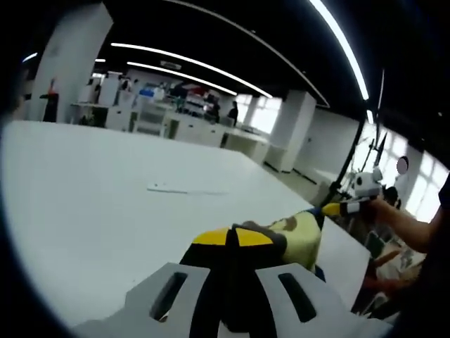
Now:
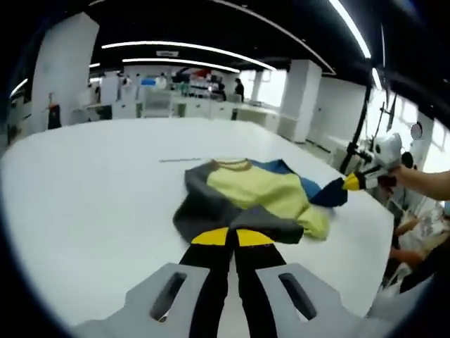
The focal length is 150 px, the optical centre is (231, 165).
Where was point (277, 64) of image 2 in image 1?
[274, 92]
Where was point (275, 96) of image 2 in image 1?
[268, 124]
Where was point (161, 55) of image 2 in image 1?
[164, 66]
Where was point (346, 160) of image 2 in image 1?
[327, 198]
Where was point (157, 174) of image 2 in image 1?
[145, 201]
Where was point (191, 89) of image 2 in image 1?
[187, 105]
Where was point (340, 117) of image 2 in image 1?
[329, 149]
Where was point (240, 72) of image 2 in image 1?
[237, 95]
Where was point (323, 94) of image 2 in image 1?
[314, 126]
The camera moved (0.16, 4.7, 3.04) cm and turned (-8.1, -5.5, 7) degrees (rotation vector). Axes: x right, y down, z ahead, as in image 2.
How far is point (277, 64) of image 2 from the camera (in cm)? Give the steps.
Match in image 1: (274, 92)
Lens distortion: too large to triangulate
Depth by eye ~ 436.7 cm
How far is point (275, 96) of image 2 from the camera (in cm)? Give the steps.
Match in image 1: (268, 124)
Lens distortion: too large to triangulate
Depth by eye ~ 482.0 cm
